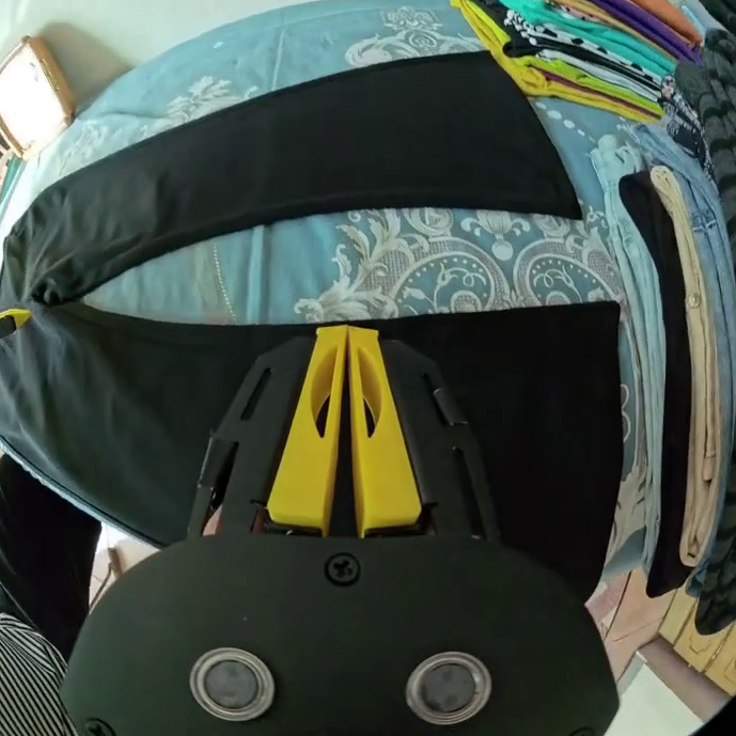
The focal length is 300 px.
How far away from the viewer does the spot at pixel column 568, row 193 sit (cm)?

Roughly 24.9 cm

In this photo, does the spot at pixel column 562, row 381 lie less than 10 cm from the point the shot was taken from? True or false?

False

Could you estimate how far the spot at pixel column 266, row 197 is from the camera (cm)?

Roughly 28.8 cm

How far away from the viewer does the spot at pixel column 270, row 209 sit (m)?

Roughly 0.285 m

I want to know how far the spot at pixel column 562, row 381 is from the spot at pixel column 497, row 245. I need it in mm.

Roughly 138 mm

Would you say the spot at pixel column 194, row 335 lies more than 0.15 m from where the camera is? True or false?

True

